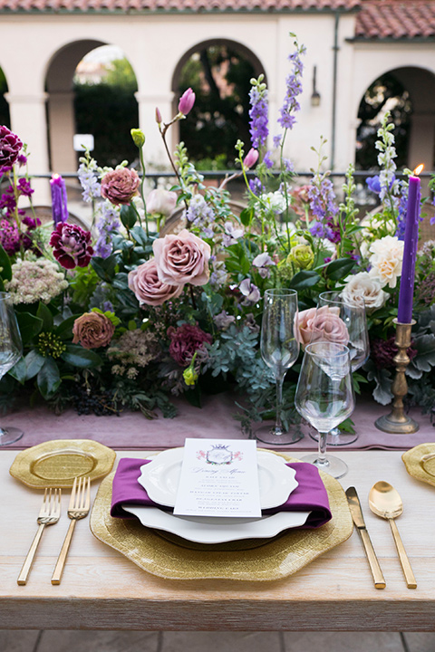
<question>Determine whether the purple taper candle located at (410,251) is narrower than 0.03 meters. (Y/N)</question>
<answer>Y</answer>
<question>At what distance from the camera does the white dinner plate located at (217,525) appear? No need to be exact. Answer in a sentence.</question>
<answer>The white dinner plate located at (217,525) sits about 1.2 meters away.</answer>
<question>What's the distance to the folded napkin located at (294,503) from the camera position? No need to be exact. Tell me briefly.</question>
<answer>1.2 meters or so.</answer>
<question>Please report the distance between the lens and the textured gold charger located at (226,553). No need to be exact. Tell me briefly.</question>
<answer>1.2 meters from the camera.</answer>
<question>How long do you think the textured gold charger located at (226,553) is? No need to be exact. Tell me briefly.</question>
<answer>Probably 0.3 meters.</answer>
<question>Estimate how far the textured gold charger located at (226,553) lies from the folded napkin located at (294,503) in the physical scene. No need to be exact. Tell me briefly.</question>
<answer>~0.1 meters</answer>
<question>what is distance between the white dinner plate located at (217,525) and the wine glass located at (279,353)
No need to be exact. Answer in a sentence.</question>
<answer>That's roughly 0.4 meters.</answer>
